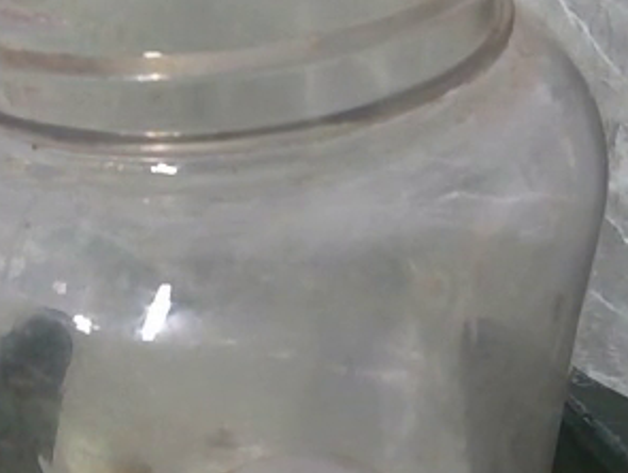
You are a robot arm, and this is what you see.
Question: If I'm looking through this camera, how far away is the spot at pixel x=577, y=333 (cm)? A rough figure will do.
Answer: 31 centimeters from the camera.

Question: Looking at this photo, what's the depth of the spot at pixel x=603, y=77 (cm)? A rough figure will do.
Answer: Roughly 33 centimeters.

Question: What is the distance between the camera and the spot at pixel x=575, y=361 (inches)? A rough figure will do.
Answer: 12 inches, roughly.

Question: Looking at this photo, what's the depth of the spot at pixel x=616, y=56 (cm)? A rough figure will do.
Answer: Depth: 33 centimeters.

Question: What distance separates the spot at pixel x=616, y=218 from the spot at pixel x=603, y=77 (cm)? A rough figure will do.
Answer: 6 centimeters or so.

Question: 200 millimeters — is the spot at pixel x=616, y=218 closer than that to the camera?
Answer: No.

